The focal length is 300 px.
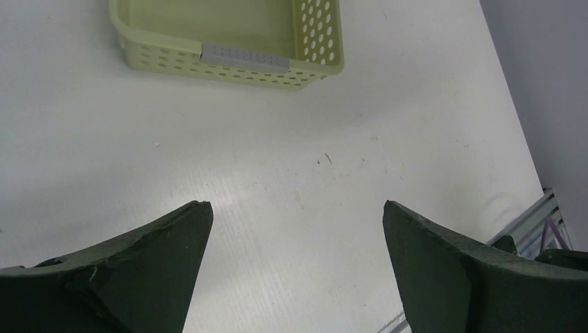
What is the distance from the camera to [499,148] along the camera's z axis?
57.4 cm

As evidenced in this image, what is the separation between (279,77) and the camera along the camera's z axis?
0.316 metres

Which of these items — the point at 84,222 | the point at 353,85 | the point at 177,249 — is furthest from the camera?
the point at 353,85

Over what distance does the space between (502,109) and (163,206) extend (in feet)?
2.097

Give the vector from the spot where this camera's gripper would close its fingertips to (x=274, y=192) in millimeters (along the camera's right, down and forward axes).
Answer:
(-24, 0, 201)

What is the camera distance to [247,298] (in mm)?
324

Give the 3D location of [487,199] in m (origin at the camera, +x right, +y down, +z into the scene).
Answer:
(0.338, 0.040, 0.534)

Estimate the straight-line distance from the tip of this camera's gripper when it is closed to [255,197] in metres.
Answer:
0.195

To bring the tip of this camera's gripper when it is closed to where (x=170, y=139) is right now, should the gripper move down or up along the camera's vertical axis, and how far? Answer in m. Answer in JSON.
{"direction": "up", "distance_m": 0.056}

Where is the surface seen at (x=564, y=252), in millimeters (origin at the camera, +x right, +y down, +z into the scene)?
(363, 101, 410)

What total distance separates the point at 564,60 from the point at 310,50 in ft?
1.788

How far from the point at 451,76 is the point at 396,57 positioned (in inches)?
5.27

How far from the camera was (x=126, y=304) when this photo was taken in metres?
0.082

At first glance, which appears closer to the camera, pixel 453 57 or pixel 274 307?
pixel 274 307

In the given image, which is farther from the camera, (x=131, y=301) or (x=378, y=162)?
(x=378, y=162)

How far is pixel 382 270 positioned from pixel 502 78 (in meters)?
0.494

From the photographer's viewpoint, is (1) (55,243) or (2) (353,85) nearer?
(1) (55,243)

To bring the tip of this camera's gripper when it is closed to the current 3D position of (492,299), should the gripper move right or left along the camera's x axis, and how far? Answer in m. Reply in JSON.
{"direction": "right", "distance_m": 0.044}

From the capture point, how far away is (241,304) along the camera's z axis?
32.0 centimetres

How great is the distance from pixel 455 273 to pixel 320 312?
30.8 centimetres

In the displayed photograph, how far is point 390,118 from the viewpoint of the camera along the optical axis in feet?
1.470

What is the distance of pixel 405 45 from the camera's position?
48.6cm

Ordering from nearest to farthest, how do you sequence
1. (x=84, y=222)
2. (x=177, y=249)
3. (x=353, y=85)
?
1. (x=177, y=249)
2. (x=84, y=222)
3. (x=353, y=85)

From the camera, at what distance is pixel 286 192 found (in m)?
0.357

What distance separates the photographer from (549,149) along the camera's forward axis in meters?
0.639

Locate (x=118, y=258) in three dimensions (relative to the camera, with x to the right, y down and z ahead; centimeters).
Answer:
(-4.7, 2.2, 8.1)

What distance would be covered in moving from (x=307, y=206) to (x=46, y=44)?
0.981ft
